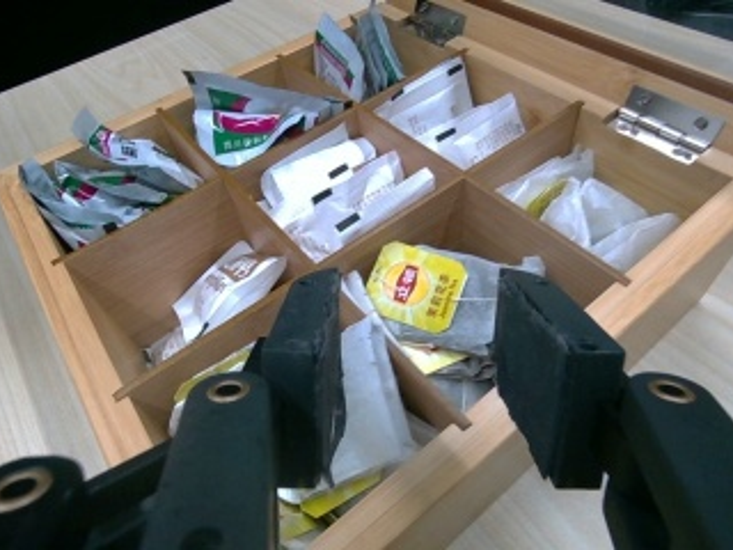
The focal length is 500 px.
direction to move the yellow packet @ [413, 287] to reach the small metal hinge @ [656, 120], left or right: right
Vertical direction of the small metal hinge from the box @ [111, 285] in the frame: up
Taking the yellow packet as reference, the box @ [111, 285] appears on the left side in the photo.
The small metal hinge is the target; the vertical direction the yellow packet needs to travel in the image is up.
